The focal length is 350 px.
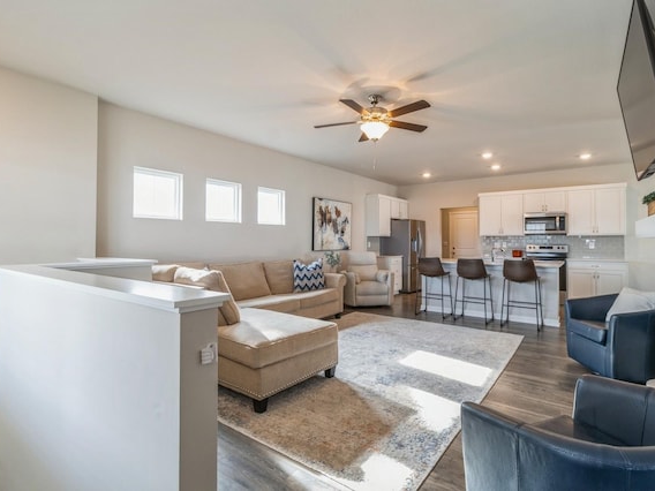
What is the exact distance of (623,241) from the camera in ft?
19.9

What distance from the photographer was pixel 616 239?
614cm

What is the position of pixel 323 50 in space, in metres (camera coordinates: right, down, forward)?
(-0.03, -1.42, 2.55)

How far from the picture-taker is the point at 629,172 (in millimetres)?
5998

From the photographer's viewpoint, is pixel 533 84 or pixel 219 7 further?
pixel 533 84

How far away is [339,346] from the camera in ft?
13.2

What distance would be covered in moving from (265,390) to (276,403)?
0.68ft

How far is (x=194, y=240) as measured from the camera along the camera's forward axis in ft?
14.9

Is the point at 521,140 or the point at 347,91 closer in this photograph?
the point at 347,91

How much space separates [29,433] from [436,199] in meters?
7.79

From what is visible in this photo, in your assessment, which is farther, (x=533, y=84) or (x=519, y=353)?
(x=519, y=353)

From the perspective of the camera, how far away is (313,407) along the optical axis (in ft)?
8.58

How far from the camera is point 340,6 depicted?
2.07 metres

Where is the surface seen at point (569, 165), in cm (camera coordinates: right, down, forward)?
(445, -147, 622)

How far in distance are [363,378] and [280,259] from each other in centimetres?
289

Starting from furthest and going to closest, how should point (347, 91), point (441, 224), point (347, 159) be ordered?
point (441, 224), point (347, 159), point (347, 91)

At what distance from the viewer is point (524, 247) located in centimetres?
696

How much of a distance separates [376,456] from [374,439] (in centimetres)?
17

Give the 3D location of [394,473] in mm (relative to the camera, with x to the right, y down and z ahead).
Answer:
(367, 1232, 1872)

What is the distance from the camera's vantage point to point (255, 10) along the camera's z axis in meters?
2.14

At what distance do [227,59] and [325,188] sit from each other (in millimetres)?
3967

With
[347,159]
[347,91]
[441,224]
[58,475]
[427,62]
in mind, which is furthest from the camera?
[441,224]

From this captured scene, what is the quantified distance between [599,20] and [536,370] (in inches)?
113
